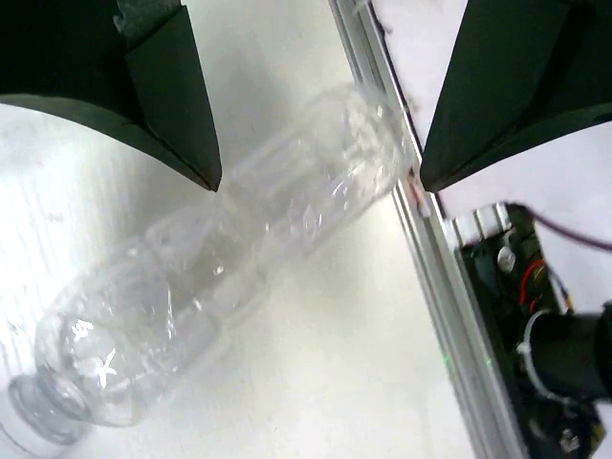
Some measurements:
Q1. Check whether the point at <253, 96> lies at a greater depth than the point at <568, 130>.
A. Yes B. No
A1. A. Yes

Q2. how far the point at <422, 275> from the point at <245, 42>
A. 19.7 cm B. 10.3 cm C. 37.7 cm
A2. A. 19.7 cm

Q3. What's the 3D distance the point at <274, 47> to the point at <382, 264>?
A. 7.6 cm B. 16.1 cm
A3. B. 16.1 cm

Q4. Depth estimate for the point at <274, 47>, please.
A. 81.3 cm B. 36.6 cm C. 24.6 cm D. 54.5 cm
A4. C. 24.6 cm

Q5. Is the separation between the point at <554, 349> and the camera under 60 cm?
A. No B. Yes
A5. B. Yes

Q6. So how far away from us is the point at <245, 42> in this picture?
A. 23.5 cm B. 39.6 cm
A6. A. 23.5 cm

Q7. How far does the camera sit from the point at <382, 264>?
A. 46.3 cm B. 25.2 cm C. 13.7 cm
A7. B. 25.2 cm

